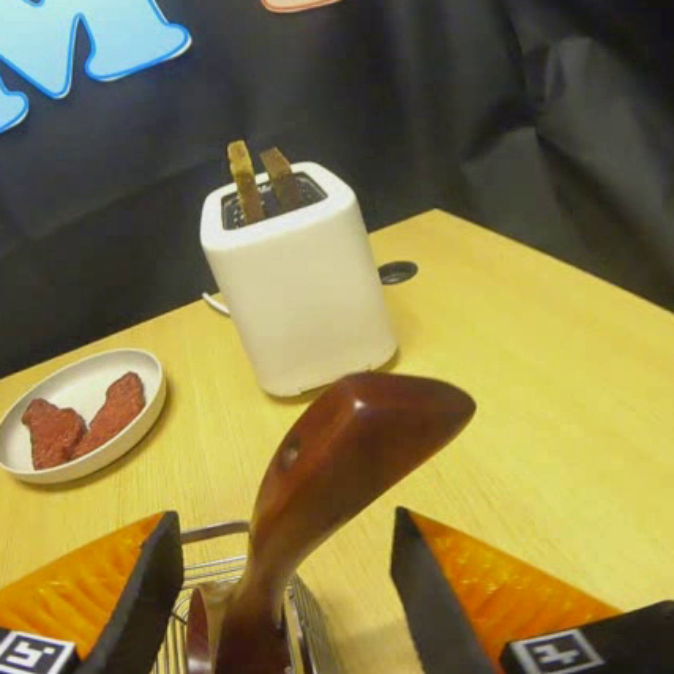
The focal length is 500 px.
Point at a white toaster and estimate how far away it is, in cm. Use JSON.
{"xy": [292, 261], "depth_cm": 36.4}
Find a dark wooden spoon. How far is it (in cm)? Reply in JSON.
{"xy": [384, 419], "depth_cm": 8.7}
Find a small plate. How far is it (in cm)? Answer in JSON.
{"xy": [74, 387], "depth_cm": 54.8}
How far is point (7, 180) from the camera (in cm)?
65.1
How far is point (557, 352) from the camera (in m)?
0.367
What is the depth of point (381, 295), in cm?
40.1
